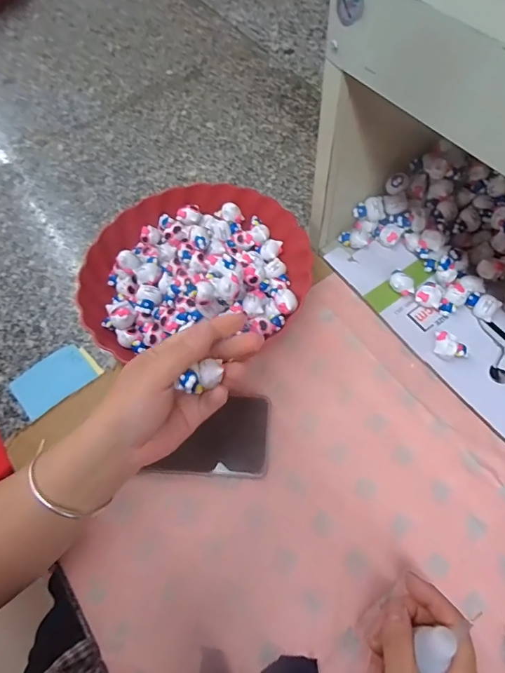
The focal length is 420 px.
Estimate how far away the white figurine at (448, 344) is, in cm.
42.3
